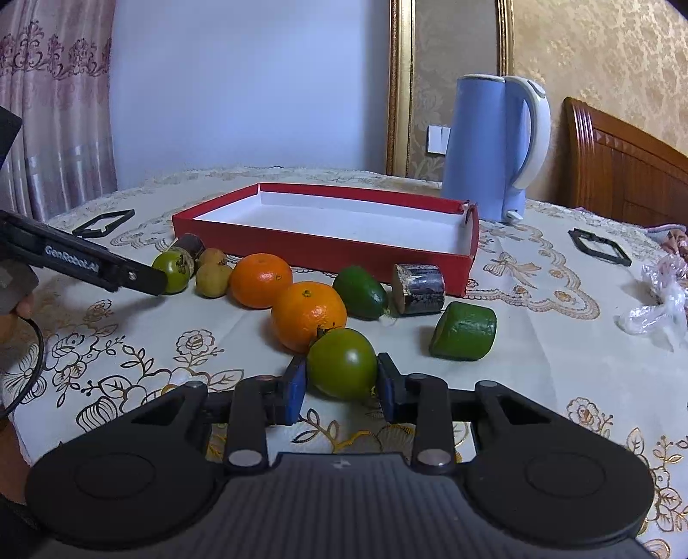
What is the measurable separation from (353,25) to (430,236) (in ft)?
3.170

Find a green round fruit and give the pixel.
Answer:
(172, 266)

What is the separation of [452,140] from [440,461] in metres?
0.514

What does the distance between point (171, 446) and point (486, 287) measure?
0.265m

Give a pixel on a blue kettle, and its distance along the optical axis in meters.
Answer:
[494,145], 0.405 meters

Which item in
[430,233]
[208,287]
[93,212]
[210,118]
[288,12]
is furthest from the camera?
[210,118]

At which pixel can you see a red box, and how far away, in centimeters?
(327,247), 26.5 centimeters

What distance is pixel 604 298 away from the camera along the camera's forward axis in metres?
0.244

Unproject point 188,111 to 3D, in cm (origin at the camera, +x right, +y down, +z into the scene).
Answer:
(-60.1, -69.8, 103.7)

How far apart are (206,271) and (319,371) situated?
14.7 centimetres

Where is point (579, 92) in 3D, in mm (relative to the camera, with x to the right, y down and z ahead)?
(872, -711, 763)

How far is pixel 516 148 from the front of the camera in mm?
394

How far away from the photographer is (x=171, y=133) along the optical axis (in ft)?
3.555

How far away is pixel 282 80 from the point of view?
3.159 feet

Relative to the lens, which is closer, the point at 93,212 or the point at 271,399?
the point at 271,399

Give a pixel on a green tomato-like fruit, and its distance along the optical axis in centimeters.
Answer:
(341, 363), 12.8 centimeters

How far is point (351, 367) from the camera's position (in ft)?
0.418

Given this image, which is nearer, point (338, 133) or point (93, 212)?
point (93, 212)

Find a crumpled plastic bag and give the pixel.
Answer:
(661,299)

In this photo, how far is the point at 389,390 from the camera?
4.05 inches

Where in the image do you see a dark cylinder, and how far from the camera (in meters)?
[419, 284], 0.209 meters

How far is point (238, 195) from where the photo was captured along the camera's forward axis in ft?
1.417

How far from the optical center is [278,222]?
39.9 cm
